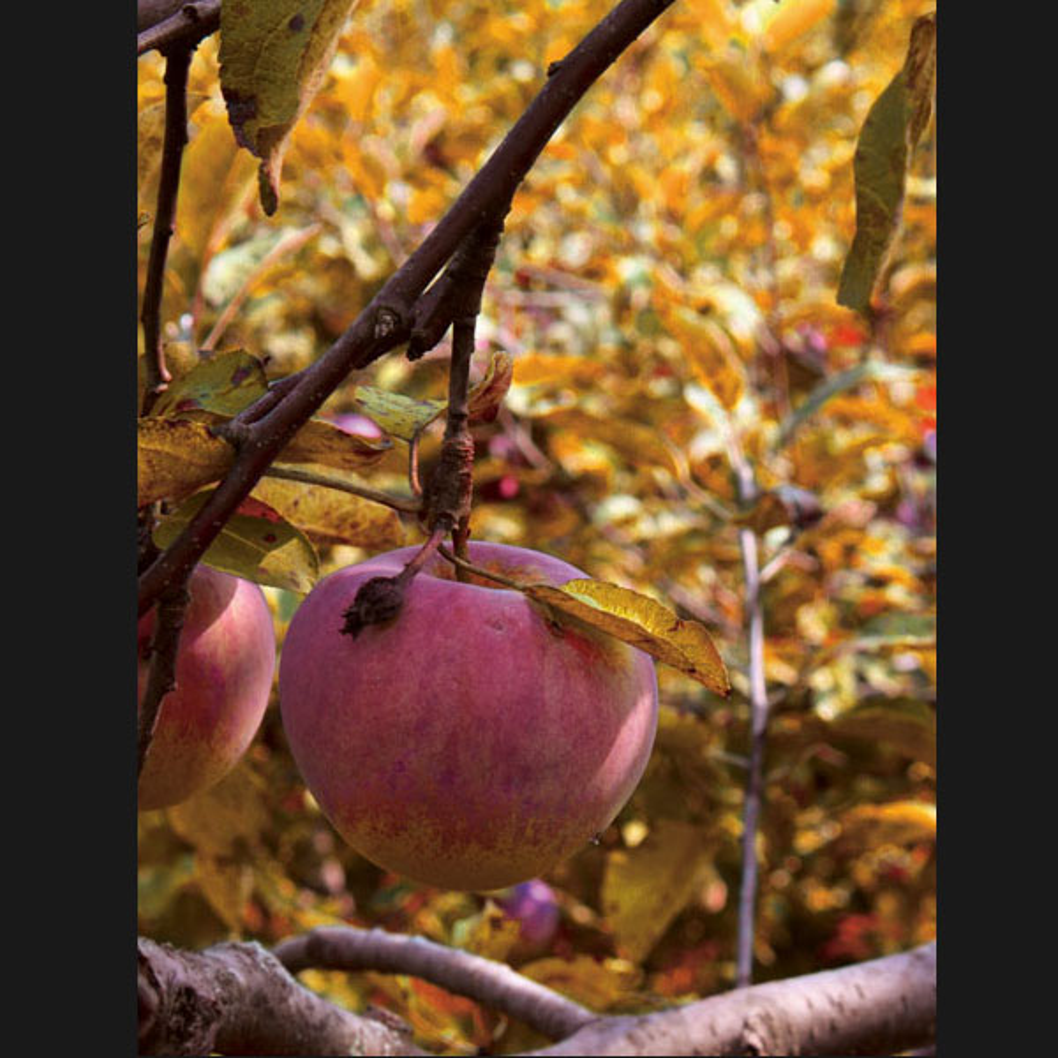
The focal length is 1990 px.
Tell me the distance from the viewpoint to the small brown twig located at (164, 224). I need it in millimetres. 446 millimetres
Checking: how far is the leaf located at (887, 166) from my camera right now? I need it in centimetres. 43.8 centimetres
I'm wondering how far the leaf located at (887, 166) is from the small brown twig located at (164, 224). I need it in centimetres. 16.1 centimetres
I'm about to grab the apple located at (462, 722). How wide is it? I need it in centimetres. 7.9 centimetres
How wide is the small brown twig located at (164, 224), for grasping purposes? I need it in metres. 0.005 metres
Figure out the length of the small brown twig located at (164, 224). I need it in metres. 0.082 metres
